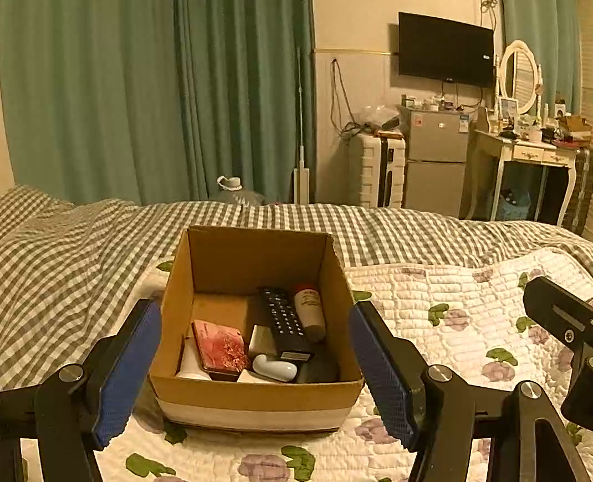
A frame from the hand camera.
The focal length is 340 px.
How far does pixel (x=205, y=104) lie from the point of view of this shot? In cm, please. -> 204
Which object, pixel (x=431, y=122) or pixel (x=331, y=88), has more distance to the camera? -> pixel (x=331, y=88)
Between pixel (x=152, y=189) and the pale blue-white case at (x=274, y=366), which is nearer the lens? -> pale blue-white case at (x=274, y=366)
Locate a cardboard box with one point. -> (x=255, y=398)
Where in the image can you see the black remote? -> (x=282, y=318)
